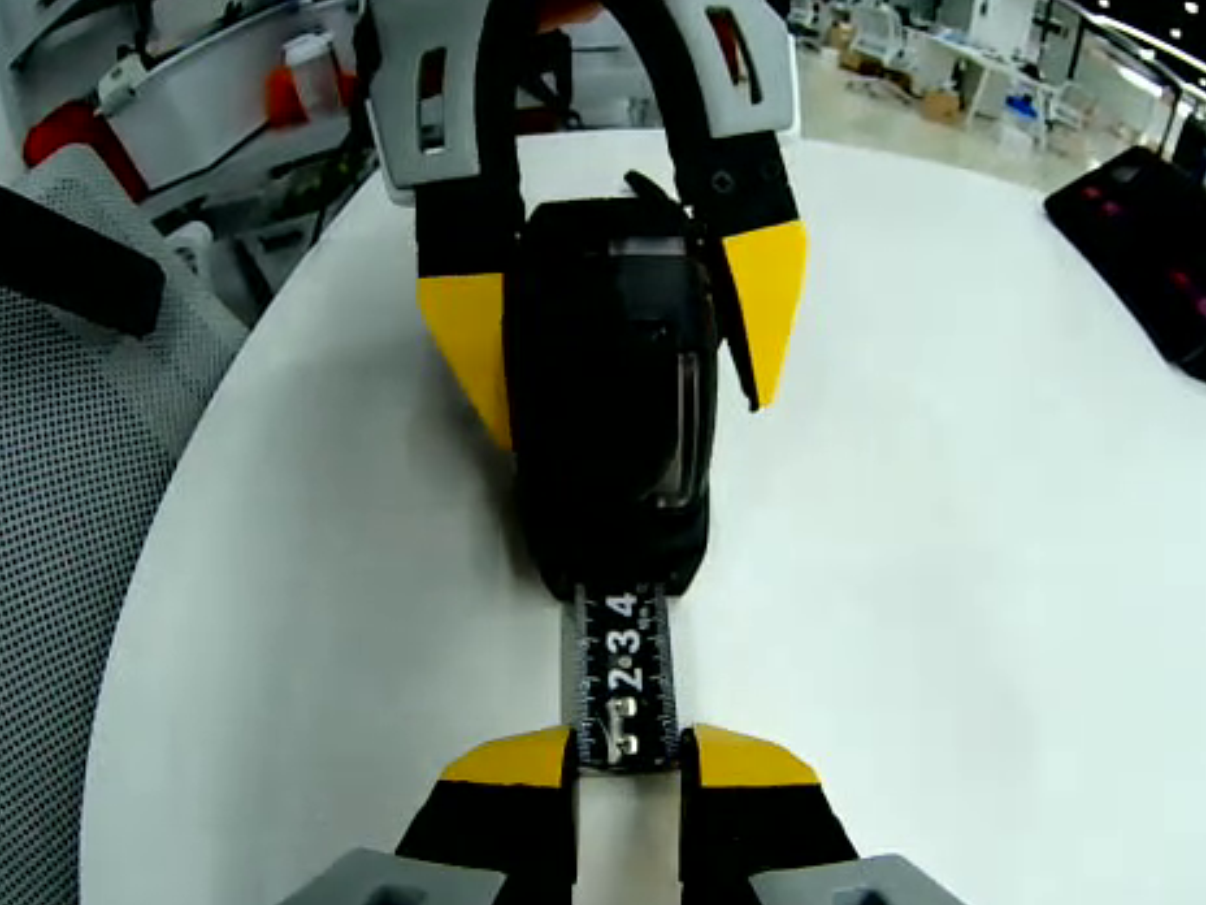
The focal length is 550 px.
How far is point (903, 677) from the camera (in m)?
0.13
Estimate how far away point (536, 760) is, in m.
0.09
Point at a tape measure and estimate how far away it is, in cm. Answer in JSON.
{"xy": [619, 711], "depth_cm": 11.8}
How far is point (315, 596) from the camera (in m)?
0.14
